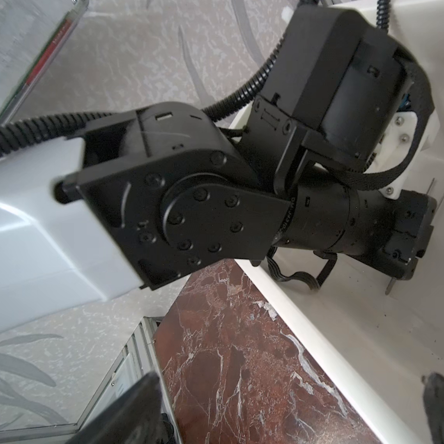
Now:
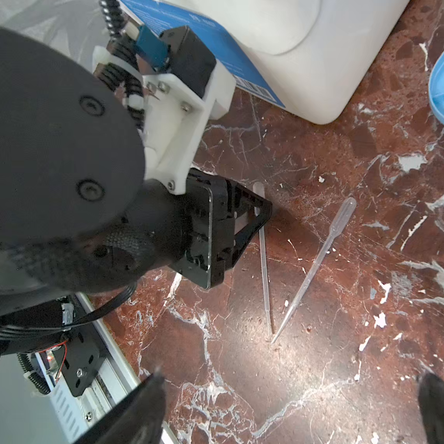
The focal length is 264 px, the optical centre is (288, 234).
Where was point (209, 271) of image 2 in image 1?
moved
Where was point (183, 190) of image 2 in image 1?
moved
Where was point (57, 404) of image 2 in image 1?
out of view
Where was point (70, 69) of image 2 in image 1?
moved
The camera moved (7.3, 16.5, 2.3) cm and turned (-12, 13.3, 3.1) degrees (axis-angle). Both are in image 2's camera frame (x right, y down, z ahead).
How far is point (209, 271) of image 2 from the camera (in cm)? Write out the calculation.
Same point in image 1: it moved, so can't triangulate
Depth ≈ 17.0 cm
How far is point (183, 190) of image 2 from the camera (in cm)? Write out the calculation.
Same point in image 1: it moved, so can't triangulate
Depth ≈ 16.8 cm
